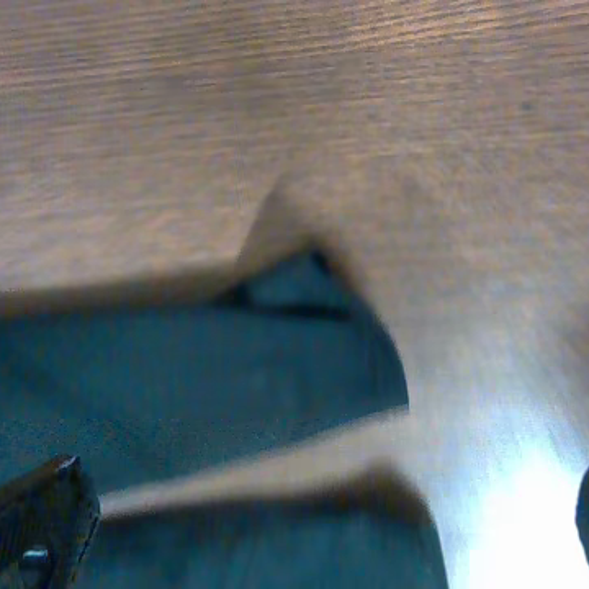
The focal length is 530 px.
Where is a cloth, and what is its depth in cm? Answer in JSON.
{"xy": [162, 391], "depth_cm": 19.8}
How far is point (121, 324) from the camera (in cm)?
19.6
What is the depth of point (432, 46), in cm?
18.0
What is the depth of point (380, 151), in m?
0.186
